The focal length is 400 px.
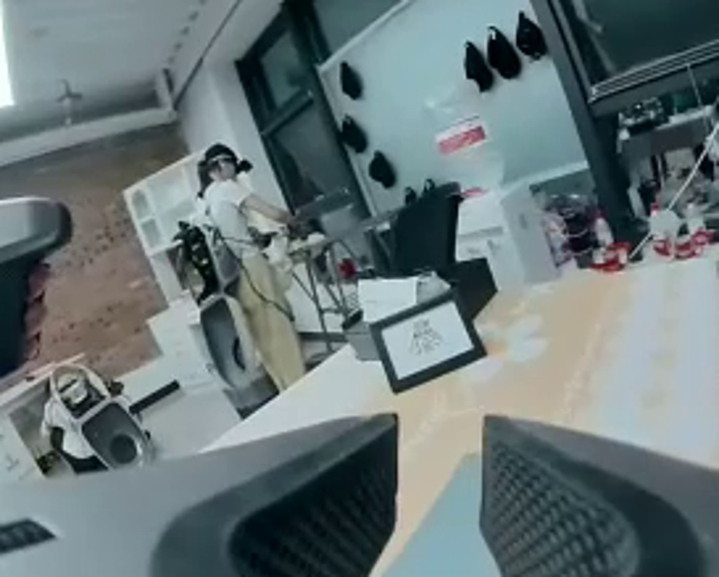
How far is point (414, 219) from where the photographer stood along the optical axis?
1.04 m

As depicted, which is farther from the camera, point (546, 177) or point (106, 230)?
point (106, 230)

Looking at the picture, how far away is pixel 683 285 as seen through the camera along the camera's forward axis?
1.527 feet

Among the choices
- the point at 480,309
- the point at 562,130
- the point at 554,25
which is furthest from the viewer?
the point at 562,130

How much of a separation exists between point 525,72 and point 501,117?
0.27 m

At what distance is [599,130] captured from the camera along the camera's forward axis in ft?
4.80

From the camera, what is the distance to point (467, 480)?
0.34 m

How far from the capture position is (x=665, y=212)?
4.205 ft

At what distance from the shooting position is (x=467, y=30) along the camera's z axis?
1758 mm

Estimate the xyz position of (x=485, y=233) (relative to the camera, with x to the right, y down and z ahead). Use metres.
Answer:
(0.499, -0.215, 1.511)

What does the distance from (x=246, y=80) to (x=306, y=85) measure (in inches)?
40.75

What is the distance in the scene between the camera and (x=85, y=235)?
3624mm

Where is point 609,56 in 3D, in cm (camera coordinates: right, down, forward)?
(114.1, -106.8, 140.9)

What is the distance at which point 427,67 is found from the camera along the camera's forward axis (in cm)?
203.4

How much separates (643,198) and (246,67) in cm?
344.4

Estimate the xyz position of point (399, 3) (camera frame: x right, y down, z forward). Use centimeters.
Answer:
(17.6, -164.2, 194.7)

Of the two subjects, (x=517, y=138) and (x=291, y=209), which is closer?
(x=517, y=138)

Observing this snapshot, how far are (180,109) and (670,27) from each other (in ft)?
14.29

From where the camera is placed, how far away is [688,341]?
1.207 feet

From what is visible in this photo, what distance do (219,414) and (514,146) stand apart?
2.81 metres

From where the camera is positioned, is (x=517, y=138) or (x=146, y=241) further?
(x=146, y=241)

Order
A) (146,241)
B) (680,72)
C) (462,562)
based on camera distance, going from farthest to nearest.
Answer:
(146,241) > (680,72) > (462,562)

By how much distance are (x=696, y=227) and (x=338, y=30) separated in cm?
255.4
